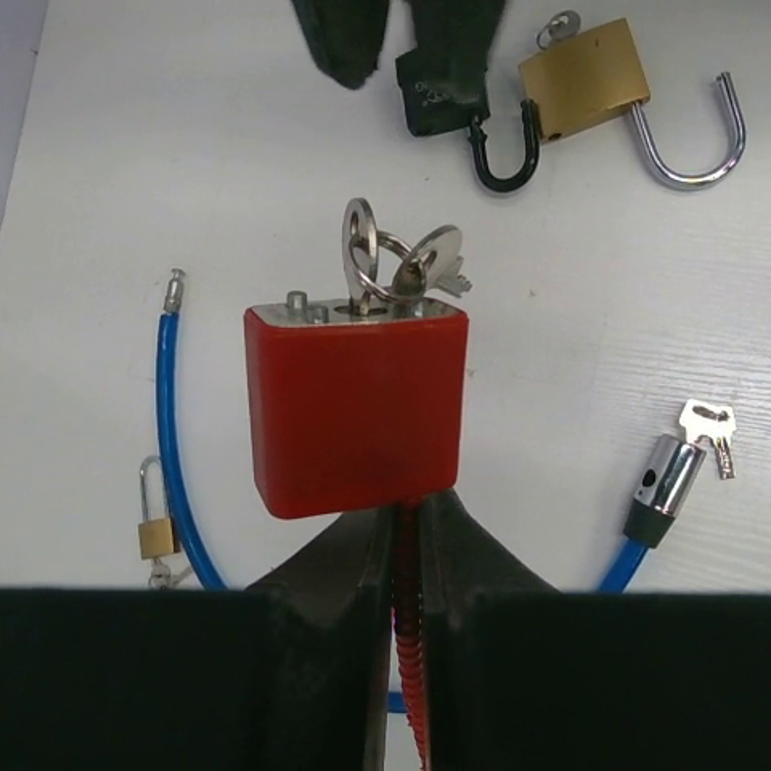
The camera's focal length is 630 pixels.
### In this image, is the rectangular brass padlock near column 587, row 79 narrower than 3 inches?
Yes

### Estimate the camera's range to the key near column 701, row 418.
13.7 inches

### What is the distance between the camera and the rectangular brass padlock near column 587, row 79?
14.4 inches

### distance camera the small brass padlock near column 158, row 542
17.3 inches

